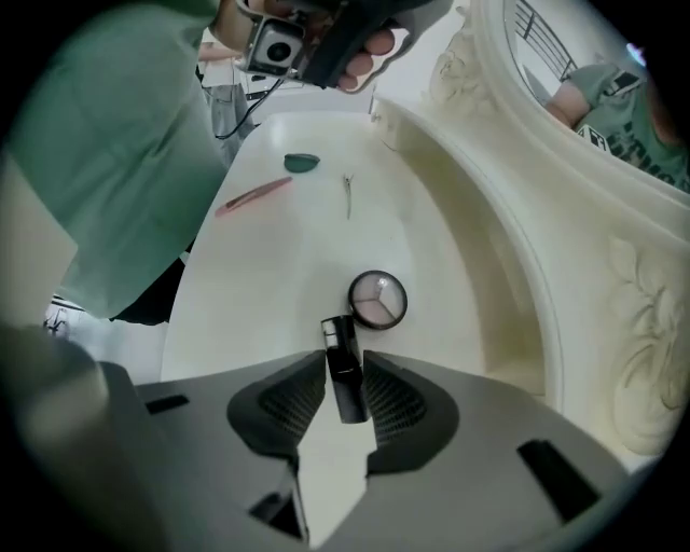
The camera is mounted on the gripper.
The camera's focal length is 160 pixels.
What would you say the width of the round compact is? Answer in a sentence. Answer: It's about 1.9 inches across.
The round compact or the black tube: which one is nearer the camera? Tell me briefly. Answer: Should be the black tube.
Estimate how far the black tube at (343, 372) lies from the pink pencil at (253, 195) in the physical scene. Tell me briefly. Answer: About 8.8 inches apart.
